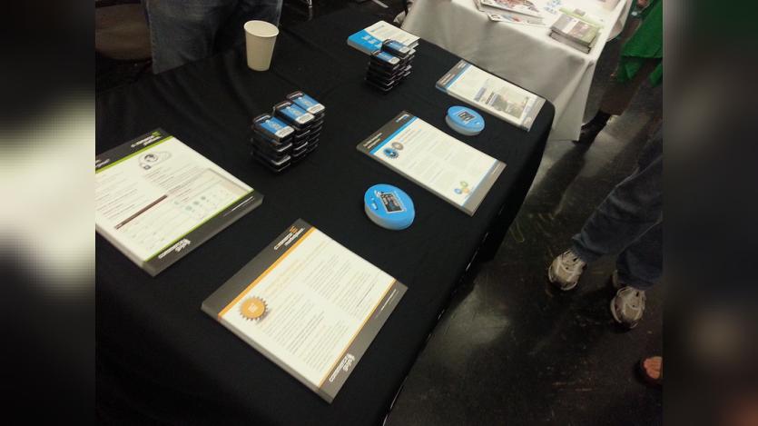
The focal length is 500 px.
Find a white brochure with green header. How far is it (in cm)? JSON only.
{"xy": [163, 200], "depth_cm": 78.0}
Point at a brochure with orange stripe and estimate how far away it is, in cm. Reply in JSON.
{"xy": [308, 307], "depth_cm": 72.7}
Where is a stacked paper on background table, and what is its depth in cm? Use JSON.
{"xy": [575, 30], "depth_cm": 162.9}
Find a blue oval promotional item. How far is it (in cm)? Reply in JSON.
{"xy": [388, 207], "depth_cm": 88.9}
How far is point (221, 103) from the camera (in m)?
1.003
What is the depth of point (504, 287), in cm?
163.3
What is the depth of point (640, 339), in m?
1.566
